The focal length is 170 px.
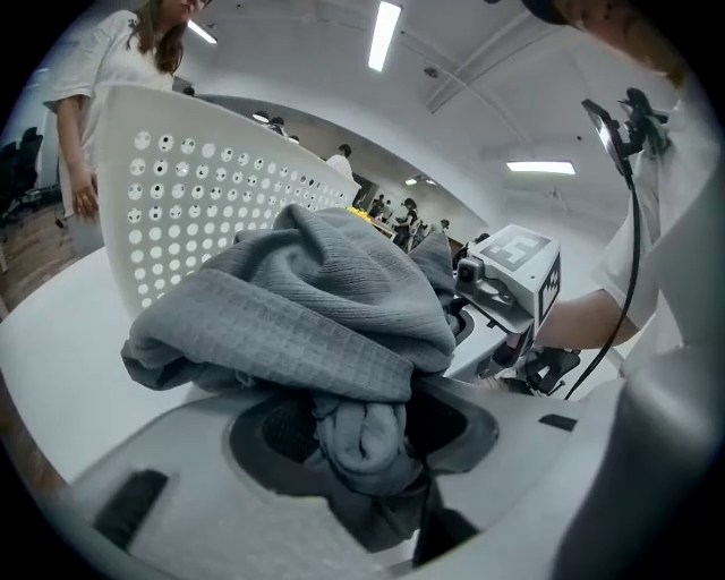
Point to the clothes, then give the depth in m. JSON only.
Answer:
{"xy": [305, 306], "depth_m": 0.066}

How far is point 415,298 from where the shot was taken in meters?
0.082

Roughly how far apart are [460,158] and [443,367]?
4.590 m

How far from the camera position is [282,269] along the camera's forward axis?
70mm

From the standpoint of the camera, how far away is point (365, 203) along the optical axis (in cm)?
444.7

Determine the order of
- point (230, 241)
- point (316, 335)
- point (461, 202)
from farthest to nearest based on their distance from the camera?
point (461, 202) > point (230, 241) > point (316, 335)

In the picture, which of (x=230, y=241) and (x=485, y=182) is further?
(x=485, y=182)

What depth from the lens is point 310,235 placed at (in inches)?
3.12

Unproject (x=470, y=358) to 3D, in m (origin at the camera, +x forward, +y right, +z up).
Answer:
(0.109, 0.080, -0.051)

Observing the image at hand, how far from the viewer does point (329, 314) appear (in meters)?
0.067

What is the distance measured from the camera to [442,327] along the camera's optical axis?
0.078 metres

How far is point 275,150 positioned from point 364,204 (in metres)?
4.904

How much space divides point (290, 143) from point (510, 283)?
0.244 metres

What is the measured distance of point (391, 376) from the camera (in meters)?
0.068

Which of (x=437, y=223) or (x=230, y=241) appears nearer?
(x=230, y=241)

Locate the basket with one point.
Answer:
(186,215)

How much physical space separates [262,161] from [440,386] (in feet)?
0.685

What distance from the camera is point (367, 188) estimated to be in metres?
4.200

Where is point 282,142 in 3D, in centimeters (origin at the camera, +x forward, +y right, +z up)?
(11.8, -7.3, 13.5)
